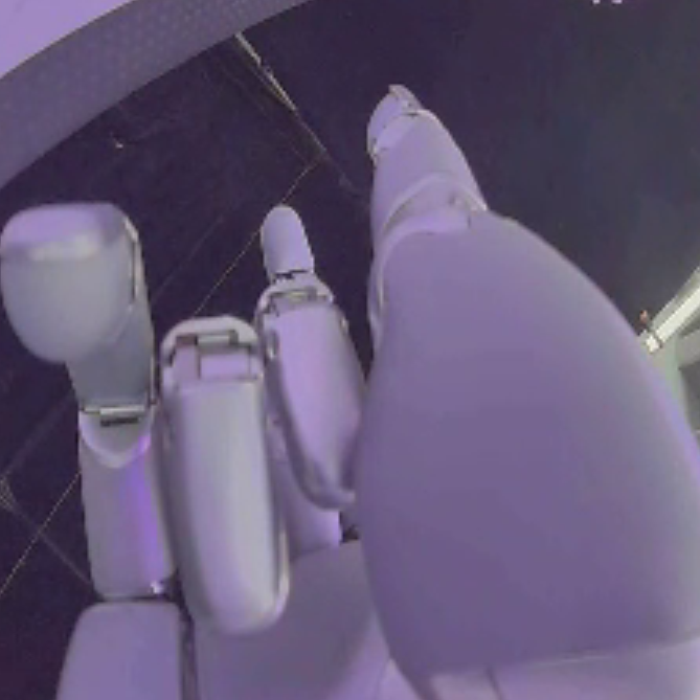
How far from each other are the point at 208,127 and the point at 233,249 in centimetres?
21.8

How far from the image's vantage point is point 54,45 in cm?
18.3

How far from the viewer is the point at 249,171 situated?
0.87 metres

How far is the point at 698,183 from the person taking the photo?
0.83 metres

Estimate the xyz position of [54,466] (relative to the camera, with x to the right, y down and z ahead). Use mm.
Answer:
(-506, 169, 638)

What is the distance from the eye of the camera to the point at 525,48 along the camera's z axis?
815 mm

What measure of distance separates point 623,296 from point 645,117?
39.7cm

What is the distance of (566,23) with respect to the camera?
76.3cm

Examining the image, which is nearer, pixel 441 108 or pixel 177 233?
pixel 177 233

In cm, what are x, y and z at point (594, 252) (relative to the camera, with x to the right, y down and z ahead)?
(64.1, -19.5, 97.9)

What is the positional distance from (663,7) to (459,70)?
0.53 metres

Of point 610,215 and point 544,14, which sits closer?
point 544,14

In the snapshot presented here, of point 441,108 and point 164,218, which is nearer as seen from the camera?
point 164,218

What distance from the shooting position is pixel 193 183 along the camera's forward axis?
80.2cm

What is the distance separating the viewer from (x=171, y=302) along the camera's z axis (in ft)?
2.52

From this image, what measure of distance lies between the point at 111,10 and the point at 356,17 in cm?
82.5

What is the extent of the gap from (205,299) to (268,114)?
0.37 m

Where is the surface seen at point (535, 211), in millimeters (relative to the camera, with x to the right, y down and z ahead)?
(466, -276, 978)

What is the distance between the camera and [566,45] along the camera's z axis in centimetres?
78.6

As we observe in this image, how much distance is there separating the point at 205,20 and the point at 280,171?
618 millimetres

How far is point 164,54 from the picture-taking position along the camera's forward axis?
292 mm
